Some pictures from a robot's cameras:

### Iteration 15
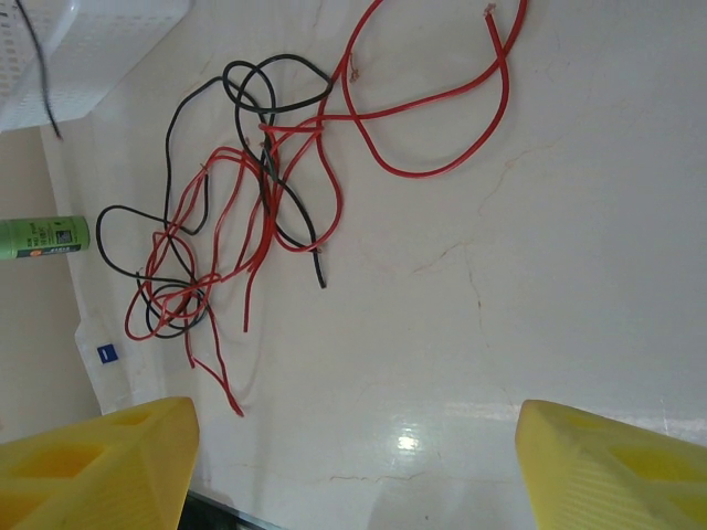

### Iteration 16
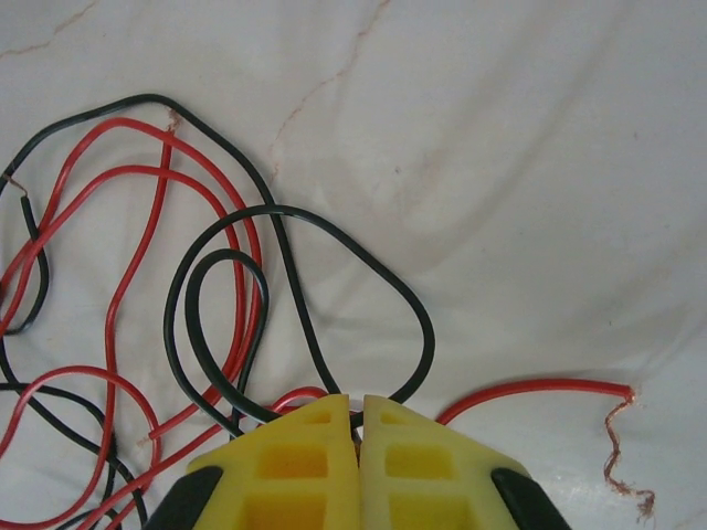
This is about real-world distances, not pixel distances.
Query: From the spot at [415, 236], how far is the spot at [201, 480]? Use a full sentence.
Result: Between the spot at [415, 236] and the spot at [201, 480], the distance is 93 mm.
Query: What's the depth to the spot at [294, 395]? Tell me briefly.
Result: The camera depth at the spot at [294, 395] is 151 mm.
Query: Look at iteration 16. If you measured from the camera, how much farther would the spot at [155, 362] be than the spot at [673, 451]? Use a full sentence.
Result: The spot at [155, 362] is farther from the camera than the spot at [673, 451] by 64 mm.
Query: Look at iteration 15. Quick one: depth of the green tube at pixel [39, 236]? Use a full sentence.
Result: Looking through the camera, the green tube at pixel [39, 236] is about 551 mm away.
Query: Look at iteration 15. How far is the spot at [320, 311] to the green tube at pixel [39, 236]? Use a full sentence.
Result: The segment joining the spot at [320, 311] and the green tube at pixel [39, 236] has a length of 449 mm.
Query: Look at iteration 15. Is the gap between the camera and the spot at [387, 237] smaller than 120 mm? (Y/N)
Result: N
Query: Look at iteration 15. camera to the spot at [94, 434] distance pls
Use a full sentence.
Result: From the lens, the spot at [94, 434] is about 74 mm away.
